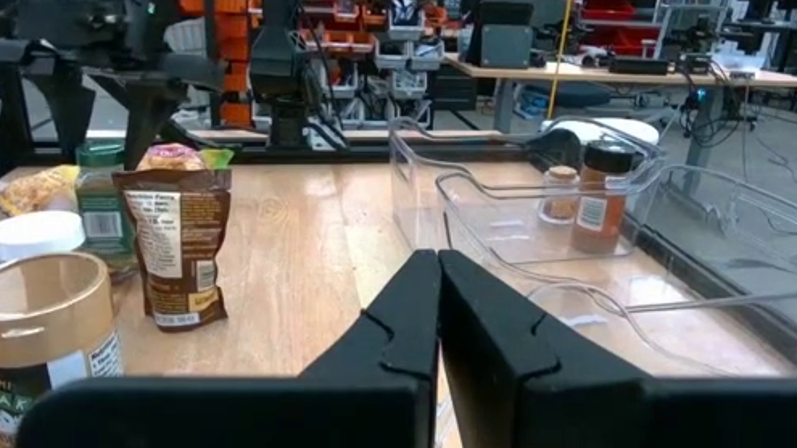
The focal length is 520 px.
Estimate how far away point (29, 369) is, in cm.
21.7
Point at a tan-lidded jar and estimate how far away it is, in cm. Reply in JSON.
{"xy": [12, 300], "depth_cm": 24.0}
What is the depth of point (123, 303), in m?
0.41
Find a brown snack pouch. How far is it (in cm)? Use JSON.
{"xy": [179, 200], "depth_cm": 34.7}
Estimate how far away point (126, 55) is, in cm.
40.8
